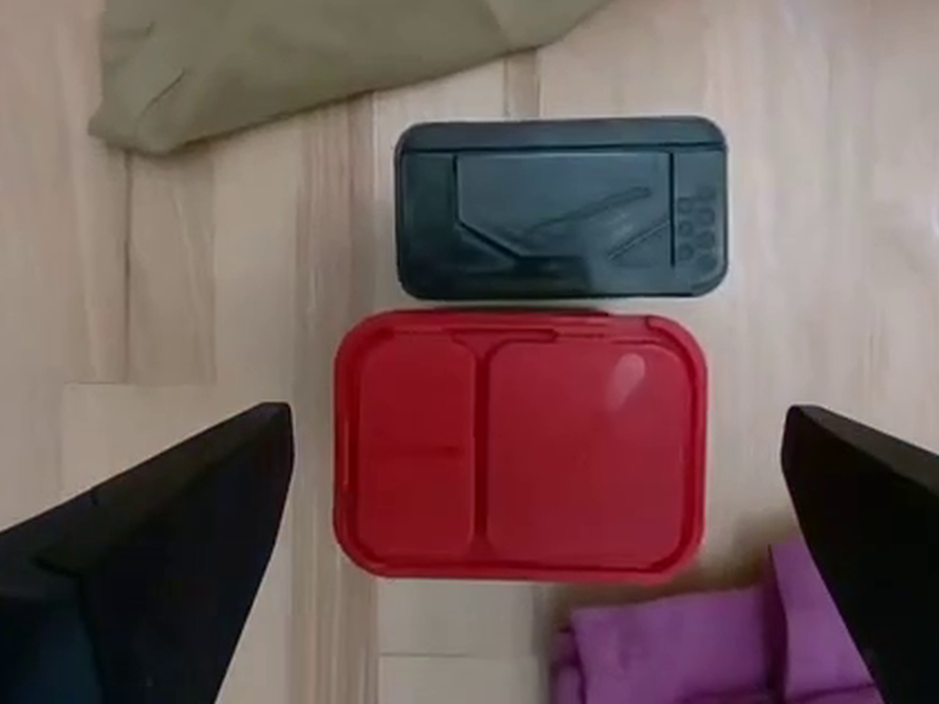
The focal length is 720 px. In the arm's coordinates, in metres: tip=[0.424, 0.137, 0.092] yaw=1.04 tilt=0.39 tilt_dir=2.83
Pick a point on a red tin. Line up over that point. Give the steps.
Red tin: pixel (520, 440)
Where the gripper would land: (540, 417)
Error right in the image: about -0.003 m
Error up in the image: about -0.004 m
Image right, in the arm's axes = (cos(yaw), sin(yaw)) = (cos(1.04), sin(1.04)) = (0.506, 0.862)
Image up, in the arm's axes = (-sin(yaw), cos(yaw)) = (-0.862, 0.506)
Move = error right * image right + error up * image up = -0.003 * (0.506, 0.862) + (-0.004) * (-0.862, 0.506) = (0.002, -0.005) m
New position = tip + move = (0.424, 0.137) + (0.002, -0.005) = (0.426, 0.132) m
Length of the move = sqrt(0.002^2 + (-0.005)^2) = 0.005 m
Lined up before moving (within 0.02 m)? 0.005 < 0.02, so yes
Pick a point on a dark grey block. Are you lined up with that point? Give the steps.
Dark grey block: pixel (560, 205)
Where the gripper would land: (540, 417)
Error right in the image: about 0.003 m
Error up in the image: about 0.036 m
Image right, in the arm's axes = (cos(yaw), sin(yaw)) = (cos(1.04), sin(1.04)) = (0.506, 0.862)
Image up, in the arm's axes = (-sin(yaw), cos(yaw)) = (-0.862, 0.506)
Move = error right * image right + error up * image up = 0.003 * (0.506, 0.862) + 0.036 * (-0.862, 0.506) = (-0.030, 0.021) m
New position = tip + move = (0.424, 0.137) + (-0.030, 0.021) = (0.394, 0.158) m
Length of the move = sqrt((-0.030)^2 + 0.021^2) = 0.037 m
Lined up (within 0.02 m)? 0.037 >= 0.02, so no
